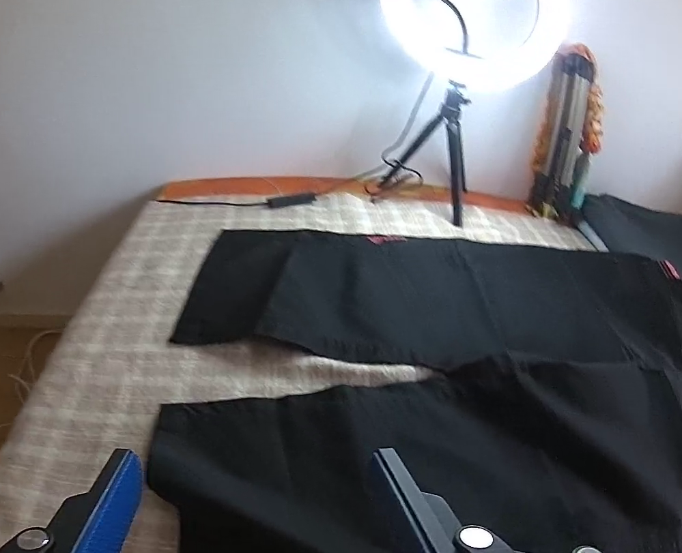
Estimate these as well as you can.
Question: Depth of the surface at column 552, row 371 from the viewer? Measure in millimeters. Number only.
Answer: 292

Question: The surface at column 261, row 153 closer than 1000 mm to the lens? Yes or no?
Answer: Yes.

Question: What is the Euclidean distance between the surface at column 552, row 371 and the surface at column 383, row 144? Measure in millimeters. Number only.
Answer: 457

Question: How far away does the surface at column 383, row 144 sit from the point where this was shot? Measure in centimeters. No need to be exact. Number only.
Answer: 64

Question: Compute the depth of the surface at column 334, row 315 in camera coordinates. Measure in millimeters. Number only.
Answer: 366

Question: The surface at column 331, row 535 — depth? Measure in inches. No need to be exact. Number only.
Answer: 8

